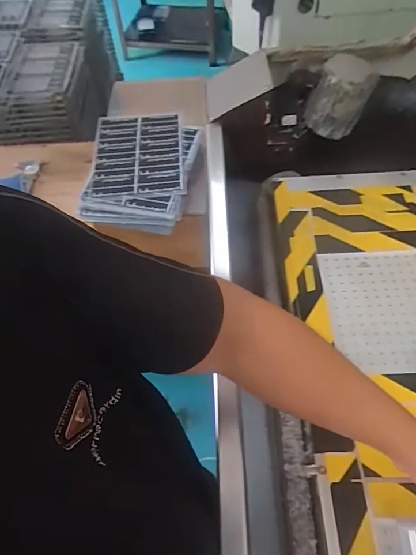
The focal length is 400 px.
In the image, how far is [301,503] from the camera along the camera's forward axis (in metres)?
0.485

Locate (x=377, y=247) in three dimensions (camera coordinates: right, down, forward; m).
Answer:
(0.275, -0.049, 0.647)

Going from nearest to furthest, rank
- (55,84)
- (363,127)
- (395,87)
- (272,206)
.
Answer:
(272,206), (395,87), (363,127), (55,84)

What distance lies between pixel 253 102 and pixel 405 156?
493mm

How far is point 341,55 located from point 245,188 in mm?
363

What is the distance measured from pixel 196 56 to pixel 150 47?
11.78 inches

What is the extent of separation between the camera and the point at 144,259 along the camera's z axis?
1.037 feet

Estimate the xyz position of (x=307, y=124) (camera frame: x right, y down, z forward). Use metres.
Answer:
(0.194, -0.297, 0.775)

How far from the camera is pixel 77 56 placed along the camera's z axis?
148.6 cm

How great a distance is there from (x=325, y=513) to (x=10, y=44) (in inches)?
73.65

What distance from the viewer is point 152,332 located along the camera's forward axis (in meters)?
0.326

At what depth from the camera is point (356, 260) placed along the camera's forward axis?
0.638 m

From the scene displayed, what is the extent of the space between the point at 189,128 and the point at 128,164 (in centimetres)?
16.0

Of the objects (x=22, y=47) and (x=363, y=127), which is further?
(x=22, y=47)

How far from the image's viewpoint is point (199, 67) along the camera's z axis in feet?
7.113

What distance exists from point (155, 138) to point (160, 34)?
5.825ft

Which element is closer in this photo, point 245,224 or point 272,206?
point 272,206

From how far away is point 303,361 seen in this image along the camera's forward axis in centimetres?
36.0

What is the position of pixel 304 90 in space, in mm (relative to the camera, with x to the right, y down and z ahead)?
(190, -367, 786)

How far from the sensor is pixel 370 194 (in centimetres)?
71.4

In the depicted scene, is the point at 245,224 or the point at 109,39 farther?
the point at 109,39

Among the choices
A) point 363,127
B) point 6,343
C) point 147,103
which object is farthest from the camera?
point 147,103

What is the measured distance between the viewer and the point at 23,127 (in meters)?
1.419
